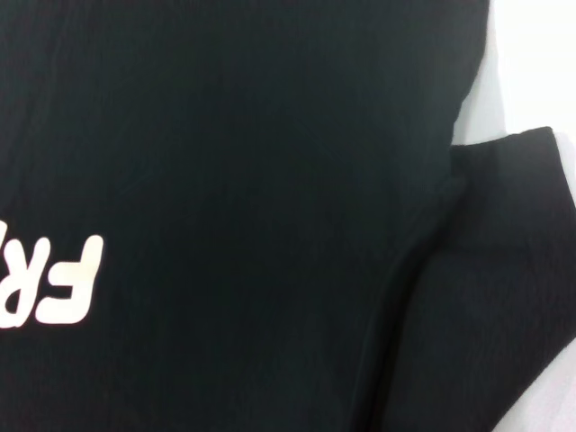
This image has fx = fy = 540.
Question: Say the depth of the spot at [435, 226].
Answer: 22.3cm.

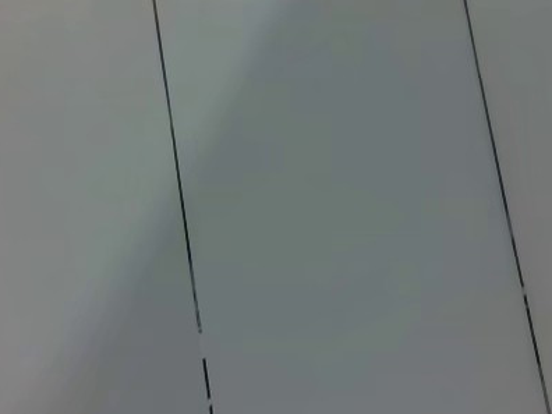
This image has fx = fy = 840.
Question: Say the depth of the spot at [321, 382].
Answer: 94.1cm.

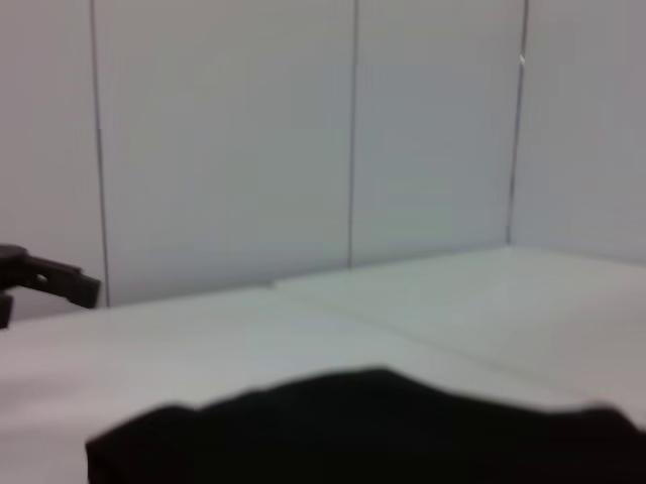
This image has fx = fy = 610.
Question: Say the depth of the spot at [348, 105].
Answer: 101.2cm.

